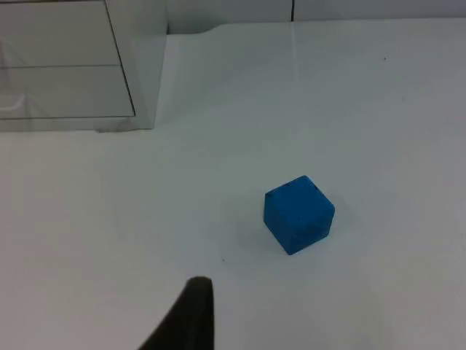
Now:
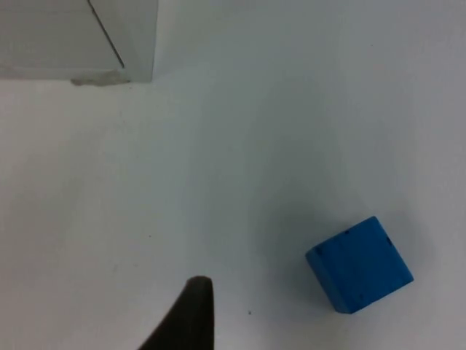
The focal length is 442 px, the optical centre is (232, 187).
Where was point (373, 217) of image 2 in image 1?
[305, 176]
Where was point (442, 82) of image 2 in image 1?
[348, 121]
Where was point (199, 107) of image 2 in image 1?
[185, 143]
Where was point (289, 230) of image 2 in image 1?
[251, 207]
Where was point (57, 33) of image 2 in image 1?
[94, 84]
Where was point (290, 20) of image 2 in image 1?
[245, 96]
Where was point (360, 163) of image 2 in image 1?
[299, 167]
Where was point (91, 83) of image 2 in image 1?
[109, 131]
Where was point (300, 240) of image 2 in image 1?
[259, 213]
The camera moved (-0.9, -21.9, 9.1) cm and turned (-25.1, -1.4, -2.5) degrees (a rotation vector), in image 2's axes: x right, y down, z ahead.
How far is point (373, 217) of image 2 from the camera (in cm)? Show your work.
In image 1: (305, 176)
Lens distortion: small
Corrected for the turn = (305, 176) rotated by (25.1, 1.4, 2.5) degrees = (331, -30)
Disparity in y = -30 - 217 = -247 px
Pixels from centre = -30 - 187 = -217 px
Depth = (focal length * move down - pixels from centre * move ahead) / disparity = (442 * (-21.9) - (-217) * 9.1) / (-247) = (-9679.8 - (-1974.7)) / (-247) = -7705.1 / (-247) = 31.2 cm
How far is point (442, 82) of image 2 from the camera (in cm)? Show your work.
In image 1: (348, 121)
Lens distortion: small
Corrected for the turn = (348, 121) rotated by (25.1, 1.4, 2.5) degrees = (391, -101)
Disparity in y = -101 - 82 = -183 px
Pixels from centre = -101 - 187 = -288 px
Depth = (focal length * move down - pixels from centre * move ahead) / disparity = (442 * (-21.9) - (-288) * 9.1) / (-183) = (-9679.8 - (-2620.8)) / (-183) = -7059 / (-183) = 38.6 cm
